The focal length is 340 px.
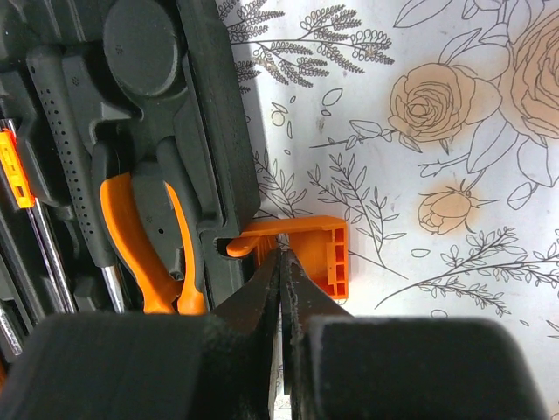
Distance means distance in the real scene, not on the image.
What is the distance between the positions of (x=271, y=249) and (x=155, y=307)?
68 mm

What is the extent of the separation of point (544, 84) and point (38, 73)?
19.3 cm

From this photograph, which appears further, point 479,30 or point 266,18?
point 266,18

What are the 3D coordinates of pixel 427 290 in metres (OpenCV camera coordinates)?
(0.061, 0.032, 0.143)

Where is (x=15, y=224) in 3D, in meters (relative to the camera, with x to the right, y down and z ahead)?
(-0.145, 0.006, 0.183)

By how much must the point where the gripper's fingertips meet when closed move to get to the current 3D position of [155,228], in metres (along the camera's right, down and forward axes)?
(-0.059, -0.012, 0.011)

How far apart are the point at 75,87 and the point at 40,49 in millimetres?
21

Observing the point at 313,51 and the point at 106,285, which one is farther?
the point at 106,285

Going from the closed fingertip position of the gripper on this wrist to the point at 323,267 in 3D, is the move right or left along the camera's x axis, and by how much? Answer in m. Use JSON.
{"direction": "right", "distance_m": 0.019}

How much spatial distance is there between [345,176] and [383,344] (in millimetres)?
110

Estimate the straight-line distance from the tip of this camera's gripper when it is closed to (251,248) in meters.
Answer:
0.015

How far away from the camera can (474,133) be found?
11.5 cm

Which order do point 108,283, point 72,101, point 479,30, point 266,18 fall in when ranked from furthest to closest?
1. point 108,283
2. point 72,101
3. point 266,18
4. point 479,30

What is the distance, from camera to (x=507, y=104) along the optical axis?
10.9 centimetres

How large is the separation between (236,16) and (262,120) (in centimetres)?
3.9

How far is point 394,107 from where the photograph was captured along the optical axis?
121 millimetres

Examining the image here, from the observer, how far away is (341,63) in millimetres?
122

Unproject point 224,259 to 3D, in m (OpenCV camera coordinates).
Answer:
(-0.023, 0.018, 0.139)

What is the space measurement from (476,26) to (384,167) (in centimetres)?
5.2

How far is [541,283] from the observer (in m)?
0.125

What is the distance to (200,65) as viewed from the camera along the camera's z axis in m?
0.118

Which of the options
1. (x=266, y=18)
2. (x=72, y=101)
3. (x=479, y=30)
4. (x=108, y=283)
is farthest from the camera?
(x=108, y=283)

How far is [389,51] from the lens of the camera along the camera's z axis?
0.115 meters

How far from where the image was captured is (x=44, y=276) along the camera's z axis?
0.644 feet

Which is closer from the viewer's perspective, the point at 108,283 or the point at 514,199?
the point at 514,199

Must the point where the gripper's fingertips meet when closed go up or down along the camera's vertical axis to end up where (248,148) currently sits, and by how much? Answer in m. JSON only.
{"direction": "up", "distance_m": 0.046}

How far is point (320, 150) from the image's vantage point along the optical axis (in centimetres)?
13.7
